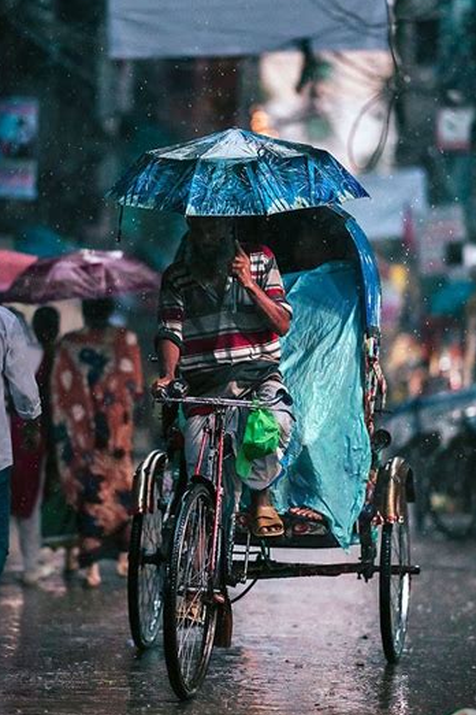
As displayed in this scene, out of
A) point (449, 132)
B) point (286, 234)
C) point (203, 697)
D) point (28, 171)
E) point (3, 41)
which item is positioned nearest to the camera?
point (203, 697)

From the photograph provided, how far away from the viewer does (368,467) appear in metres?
12.8

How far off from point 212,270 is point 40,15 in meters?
26.4

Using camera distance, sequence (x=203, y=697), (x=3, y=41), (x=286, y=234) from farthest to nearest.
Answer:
(x=3, y=41) > (x=286, y=234) > (x=203, y=697)

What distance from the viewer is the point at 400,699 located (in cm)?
1145

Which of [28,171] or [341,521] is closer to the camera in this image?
[341,521]

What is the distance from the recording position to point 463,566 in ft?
74.1

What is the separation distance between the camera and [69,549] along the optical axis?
19.3 meters

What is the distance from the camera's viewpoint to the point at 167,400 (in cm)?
1121

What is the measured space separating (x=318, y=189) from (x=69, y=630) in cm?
376

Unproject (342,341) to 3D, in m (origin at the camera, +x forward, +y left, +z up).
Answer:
(12.87, -0.49, 0.07)

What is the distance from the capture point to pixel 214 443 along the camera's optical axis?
38.1ft

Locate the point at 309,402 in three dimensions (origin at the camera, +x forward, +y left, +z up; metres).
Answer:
(12.72, -0.33, -0.21)

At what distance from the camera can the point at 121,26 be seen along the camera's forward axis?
22306mm

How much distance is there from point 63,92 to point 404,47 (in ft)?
17.2

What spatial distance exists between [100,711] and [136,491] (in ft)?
4.03

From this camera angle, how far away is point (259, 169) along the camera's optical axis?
1191 cm

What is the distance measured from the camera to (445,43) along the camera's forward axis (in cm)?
6094

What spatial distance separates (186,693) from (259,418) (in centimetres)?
126

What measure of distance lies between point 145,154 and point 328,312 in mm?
1359

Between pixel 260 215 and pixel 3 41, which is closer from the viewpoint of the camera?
pixel 260 215

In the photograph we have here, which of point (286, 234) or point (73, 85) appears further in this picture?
point (73, 85)

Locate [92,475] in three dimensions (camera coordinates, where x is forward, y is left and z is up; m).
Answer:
(18.61, 0.99, -0.80)
